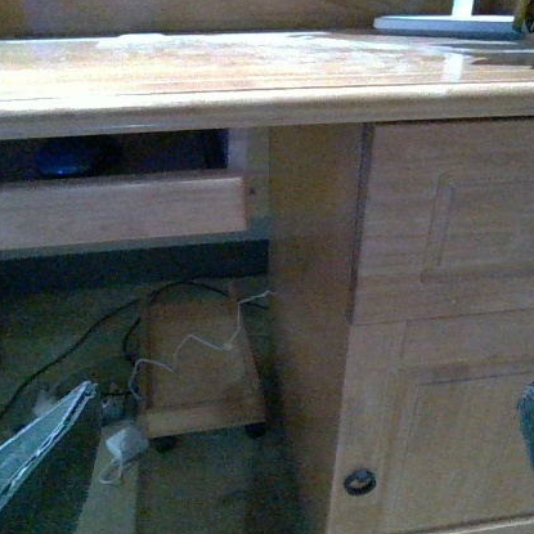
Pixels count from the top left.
Say whether the drawer @ (x=467, y=198) is less than 11 inches from the pincer tips. Return a boolean. False
